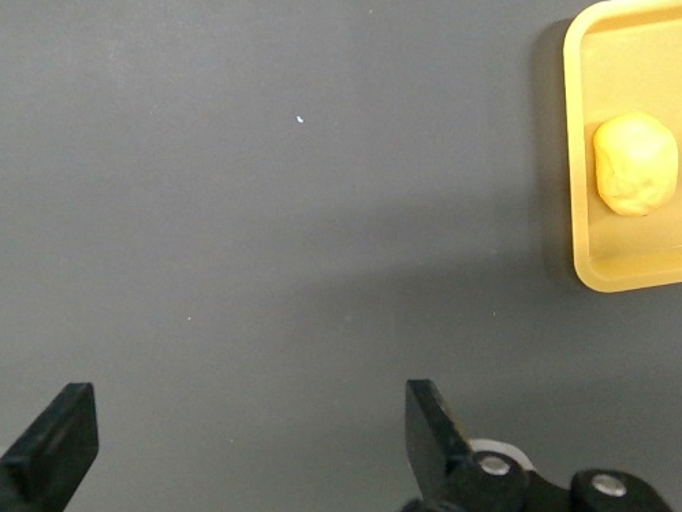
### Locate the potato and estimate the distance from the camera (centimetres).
636,162, 44.7 centimeters

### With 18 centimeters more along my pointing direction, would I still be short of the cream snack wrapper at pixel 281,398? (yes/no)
cream snack wrapper not visible

